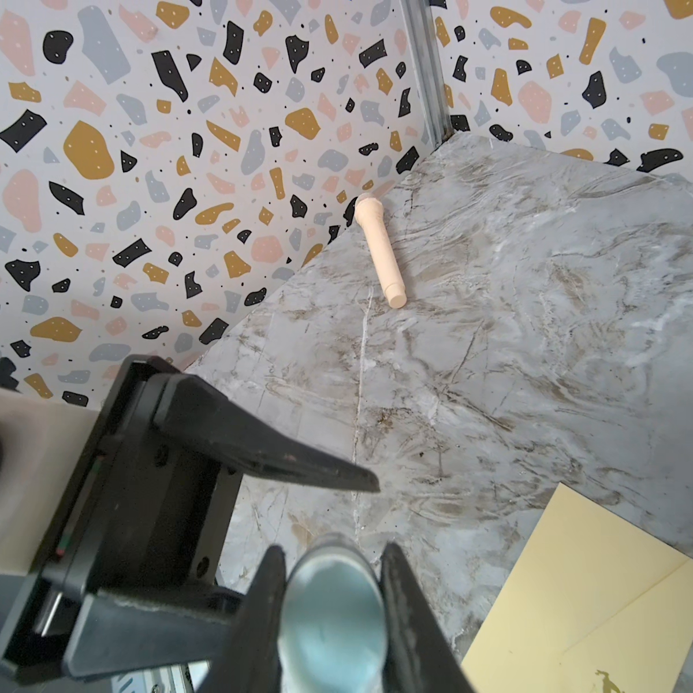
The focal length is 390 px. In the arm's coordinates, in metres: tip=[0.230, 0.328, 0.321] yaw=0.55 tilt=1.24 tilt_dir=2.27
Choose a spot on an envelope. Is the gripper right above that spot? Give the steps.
Envelope: pixel (598, 610)
Where the gripper would land: (483, 669)
Gap right in the image ~ 0.092 m
Gap up in the image ~ 0.029 m
Image right, in the arm's axes = (cos(yaw), sin(yaw)) = (cos(0.55), sin(0.55)) = (0.853, 0.523)
Image up, in the arm's axes = (-sin(yaw), cos(yaw)) = (-0.523, 0.853)
Move = gap right * image right + gap up * image up = 0.092 * (0.853, 0.523) + 0.029 * (-0.523, 0.853) = (0.063, 0.073) m
New position = tip + move = (0.230, 0.328) + (0.063, 0.073) = (0.293, 0.401) m
Length of the move = sqrt(0.063**2 + 0.073**2) = 0.096 m
Lined up (within 0.02 m)? 0.096 >= 0.02, so no
